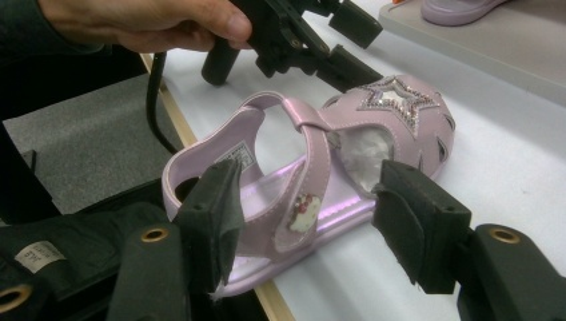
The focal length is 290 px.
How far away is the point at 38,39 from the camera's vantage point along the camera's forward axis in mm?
221

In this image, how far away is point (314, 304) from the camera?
0.450 feet

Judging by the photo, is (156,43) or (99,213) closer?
(156,43)

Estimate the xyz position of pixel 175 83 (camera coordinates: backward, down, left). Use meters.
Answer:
(-0.284, -0.075, 0.105)

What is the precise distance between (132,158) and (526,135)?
1222 millimetres

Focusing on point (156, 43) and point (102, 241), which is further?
point (102, 241)

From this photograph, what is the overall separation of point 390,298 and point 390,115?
0.289 feet

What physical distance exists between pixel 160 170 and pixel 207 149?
1.05 metres

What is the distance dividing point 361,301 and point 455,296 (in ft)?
0.14

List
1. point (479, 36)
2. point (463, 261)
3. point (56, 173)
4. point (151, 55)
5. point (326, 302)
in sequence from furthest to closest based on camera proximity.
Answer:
point (56, 173) → point (151, 55) → point (479, 36) → point (326, 302) → point (463, 261)

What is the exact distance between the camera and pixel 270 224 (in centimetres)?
11.6

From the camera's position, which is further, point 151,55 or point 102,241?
point 151,55

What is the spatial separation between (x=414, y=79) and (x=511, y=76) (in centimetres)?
11.6

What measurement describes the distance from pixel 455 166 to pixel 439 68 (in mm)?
112

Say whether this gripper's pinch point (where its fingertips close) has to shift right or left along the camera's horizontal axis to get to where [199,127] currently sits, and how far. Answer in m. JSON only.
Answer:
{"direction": "left", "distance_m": 0.076}

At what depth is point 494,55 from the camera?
23.9cm

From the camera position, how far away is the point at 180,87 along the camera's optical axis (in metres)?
0.28

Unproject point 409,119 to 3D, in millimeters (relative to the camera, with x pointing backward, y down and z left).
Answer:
(-148, -21, -65)

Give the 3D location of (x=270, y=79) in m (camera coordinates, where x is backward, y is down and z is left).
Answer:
(-0.269, -0.075, 0.011)

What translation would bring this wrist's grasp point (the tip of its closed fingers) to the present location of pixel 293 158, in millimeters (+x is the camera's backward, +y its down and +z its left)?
(-88, -8, 2)

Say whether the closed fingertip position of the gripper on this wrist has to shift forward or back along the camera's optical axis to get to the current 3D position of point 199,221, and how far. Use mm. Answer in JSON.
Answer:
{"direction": "back", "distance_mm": 45}

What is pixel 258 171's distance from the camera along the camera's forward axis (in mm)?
180

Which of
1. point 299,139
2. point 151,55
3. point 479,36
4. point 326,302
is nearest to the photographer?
point 326,302

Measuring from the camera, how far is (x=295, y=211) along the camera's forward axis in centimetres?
11.6

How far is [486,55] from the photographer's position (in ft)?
0.79

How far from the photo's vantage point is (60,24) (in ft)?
0.70

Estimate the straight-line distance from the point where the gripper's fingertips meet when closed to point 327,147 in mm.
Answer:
18
